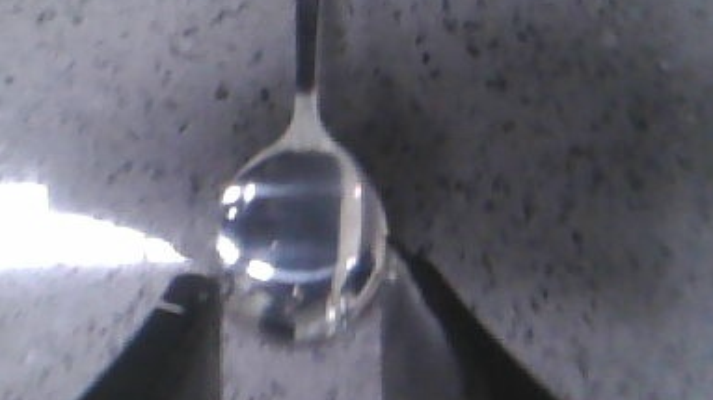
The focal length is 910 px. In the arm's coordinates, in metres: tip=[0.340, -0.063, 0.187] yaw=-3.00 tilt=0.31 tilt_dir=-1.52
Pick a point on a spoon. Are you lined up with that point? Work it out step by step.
Spoon: at (302, 239)
Where the gripper would land: (299, 227)
Error right in the image ≈ 0.001 m
Error up in the image ≈ -0.002 m
Image right, in the arm's axes = (cos(yaw), sin(yaw)) = (cos(-3.00), sin(-3.00)) = (-0.990, -0.141)
Image up, in the arm's axes = (-sin(yaw), cos(yaw)) = (0.141, -0.990)
Move = error right × image right + error up × image up = 0.001 × (-0.990, -0.141) + (-0.002) × (0.141, -0.990) = (-0.001, 0.002) m
Goal = tip + move = (0.340, -0.063) + (-0.001, 0.002) = (0.339, -0.061) m
Distance to move = √((-0.001)² + 0.002²) = 0.002 m
Lined up (within 0.02 m)? 0.002 < 0.02, so yes
